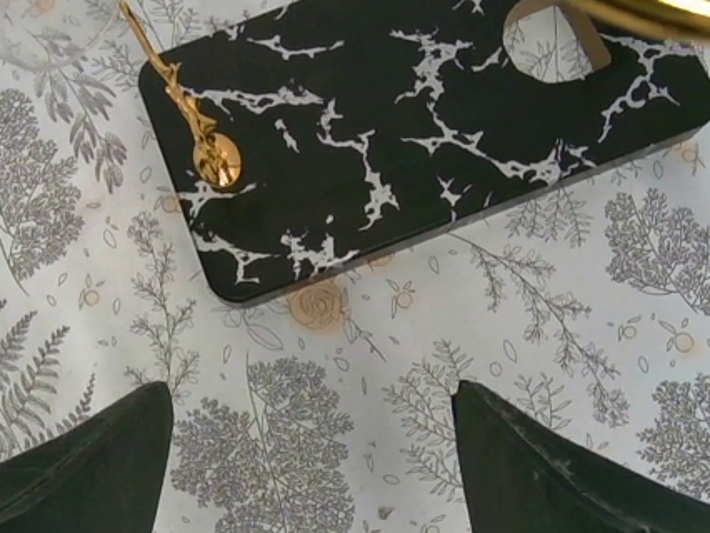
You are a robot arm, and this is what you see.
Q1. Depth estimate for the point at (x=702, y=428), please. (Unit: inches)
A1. 12.2 inches

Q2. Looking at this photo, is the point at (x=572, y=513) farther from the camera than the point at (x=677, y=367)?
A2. no

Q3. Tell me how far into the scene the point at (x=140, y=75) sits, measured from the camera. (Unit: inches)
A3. 13.4 inches

